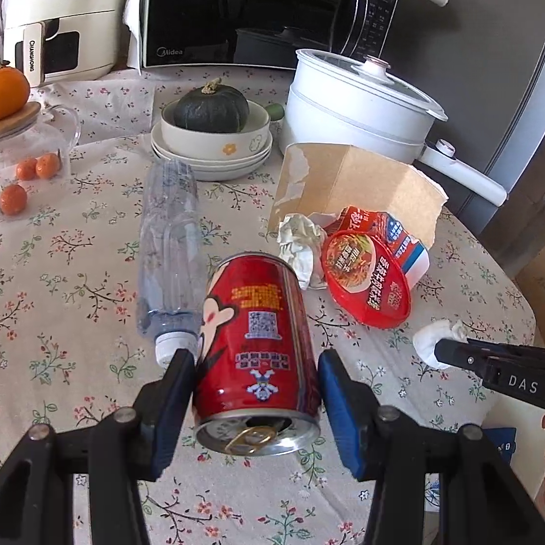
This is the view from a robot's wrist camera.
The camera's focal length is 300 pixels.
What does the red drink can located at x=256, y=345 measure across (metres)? About 0.04 metres.
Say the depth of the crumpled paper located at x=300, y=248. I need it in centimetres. About 27 centimetres.
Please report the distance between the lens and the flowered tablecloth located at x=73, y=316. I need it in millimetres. About 237 millimetres.
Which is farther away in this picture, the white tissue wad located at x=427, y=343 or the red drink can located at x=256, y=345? The white tissue wad.
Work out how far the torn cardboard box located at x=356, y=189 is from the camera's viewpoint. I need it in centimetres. About 30 centimetres.
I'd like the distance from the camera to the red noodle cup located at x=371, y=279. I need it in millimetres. About 293 millimetres.
